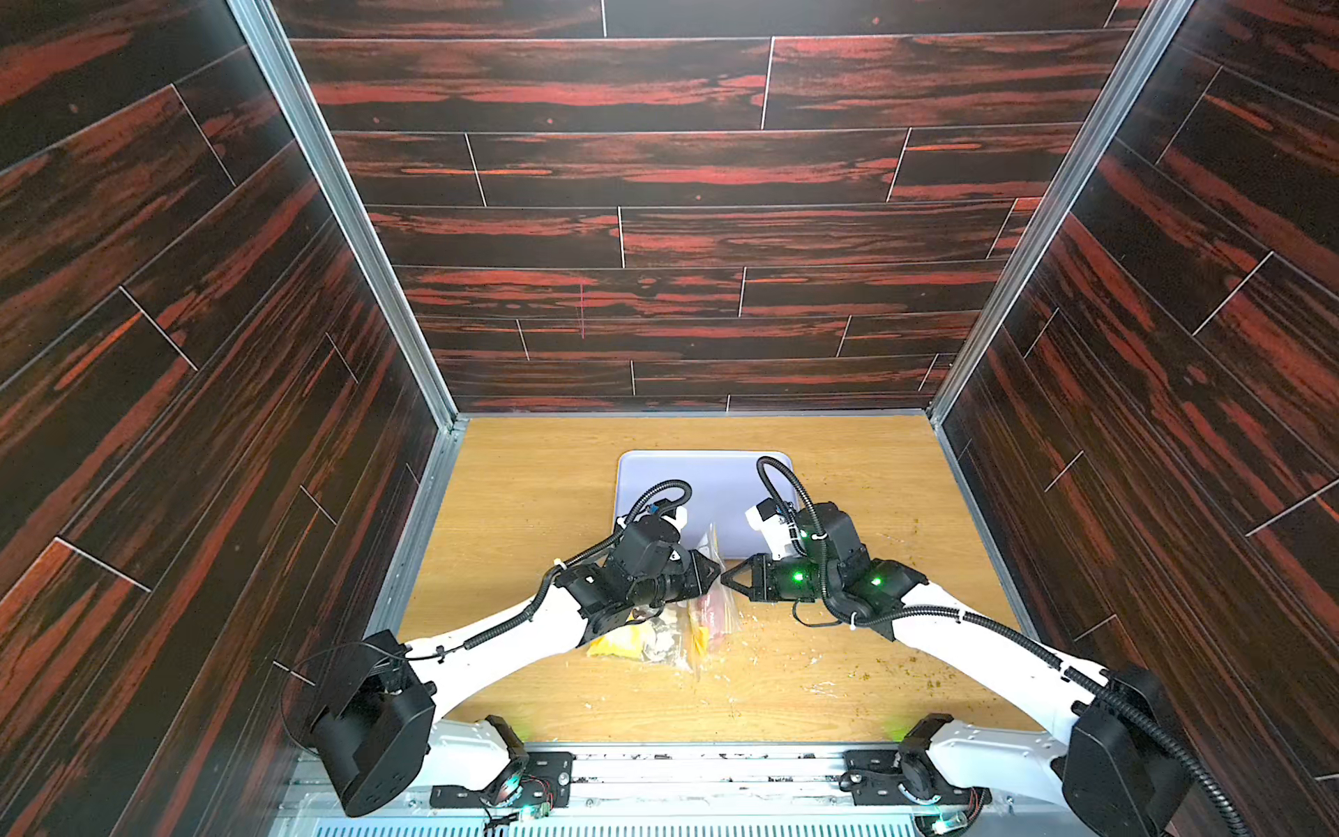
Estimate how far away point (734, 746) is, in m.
0.795
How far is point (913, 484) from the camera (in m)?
1.104
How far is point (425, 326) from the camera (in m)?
1.069
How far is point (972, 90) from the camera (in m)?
0.741
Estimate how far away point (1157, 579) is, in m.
0.695
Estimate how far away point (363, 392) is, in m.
0.928
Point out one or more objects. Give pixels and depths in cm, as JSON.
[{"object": "aluminium front base rail", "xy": [622, 789], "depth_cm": 75.8}]
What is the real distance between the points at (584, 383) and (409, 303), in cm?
38.2
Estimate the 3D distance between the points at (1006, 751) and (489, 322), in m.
1.058
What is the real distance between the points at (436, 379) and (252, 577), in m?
0.583
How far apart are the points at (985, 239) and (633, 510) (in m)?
0.824
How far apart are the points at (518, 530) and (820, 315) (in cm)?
74.5
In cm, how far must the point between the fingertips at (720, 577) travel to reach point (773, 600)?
11.7
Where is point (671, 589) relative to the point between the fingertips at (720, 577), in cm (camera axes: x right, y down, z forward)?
-7.7, -0.6, -10.1
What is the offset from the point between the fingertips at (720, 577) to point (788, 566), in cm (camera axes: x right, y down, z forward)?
8.3, -3.7, -9.2
